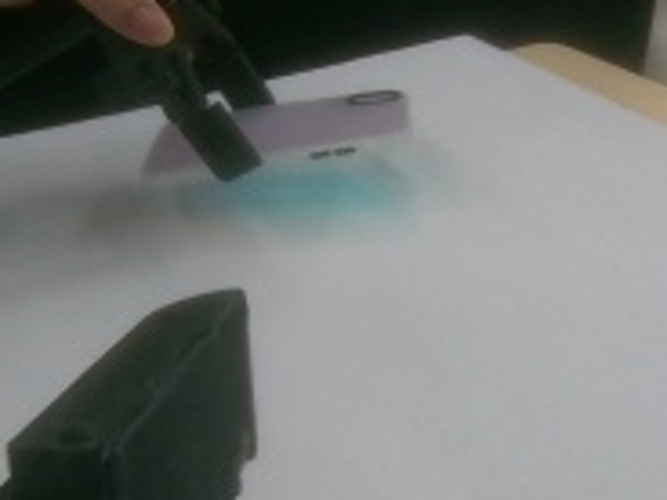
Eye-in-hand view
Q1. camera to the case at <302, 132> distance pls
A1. around 43.3 cm

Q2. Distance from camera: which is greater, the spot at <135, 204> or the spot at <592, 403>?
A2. the spot at <135, 204>

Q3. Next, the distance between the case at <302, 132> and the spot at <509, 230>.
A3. around 12.2 cm

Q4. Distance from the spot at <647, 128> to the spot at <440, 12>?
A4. around 94.2 cm

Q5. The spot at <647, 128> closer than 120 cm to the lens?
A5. yes

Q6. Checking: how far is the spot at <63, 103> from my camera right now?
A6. around 95.6 cm

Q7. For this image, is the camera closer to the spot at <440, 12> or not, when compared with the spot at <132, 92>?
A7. no

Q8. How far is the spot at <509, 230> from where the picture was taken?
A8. around 41.4 cm

